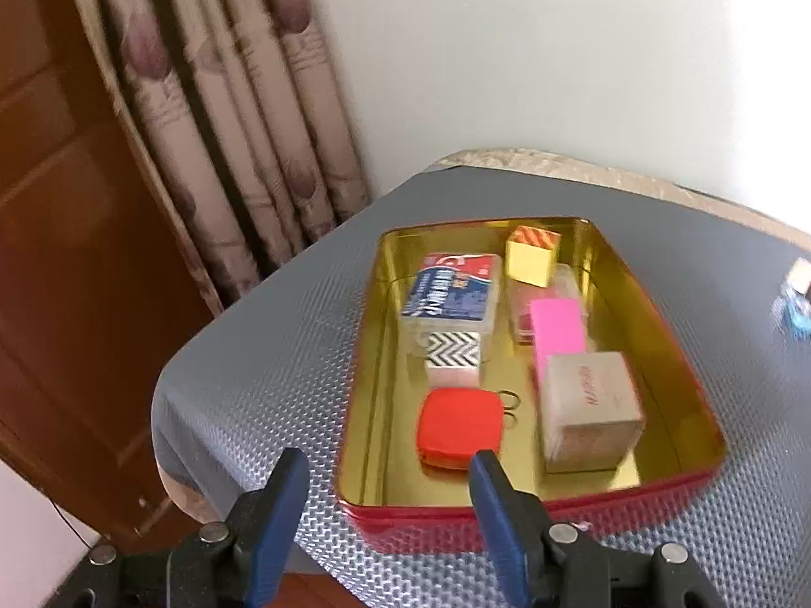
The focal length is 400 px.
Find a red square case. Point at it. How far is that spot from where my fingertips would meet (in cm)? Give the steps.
Where the fingertips would meet: at (388, 451), depth ≈ 13.1 cm
Red square case: at (459, 428), depth ≈ 19.7 cm
Ahead = object depth - fingertip depth = 19.7 - 13.1 = 6.6 cm
Right of the fingertips ≈ 3.6 cm
Down from the fingertips ≈ 0.6 cm
Distance = sqrt(ahead^2 + right^2 + down^2) = sqrt(6.6^2 + 3.6^2 + 0.6^2) = 7.5 cm
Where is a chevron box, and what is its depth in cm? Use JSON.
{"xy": [454, 352], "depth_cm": 22.1}
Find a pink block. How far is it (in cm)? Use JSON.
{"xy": [558, 329], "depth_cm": 21.9}
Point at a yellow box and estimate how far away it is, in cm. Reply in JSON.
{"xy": [532, 256], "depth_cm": 25.1}
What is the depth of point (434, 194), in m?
0.481
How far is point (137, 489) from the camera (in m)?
0.773
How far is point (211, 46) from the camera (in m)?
0.462
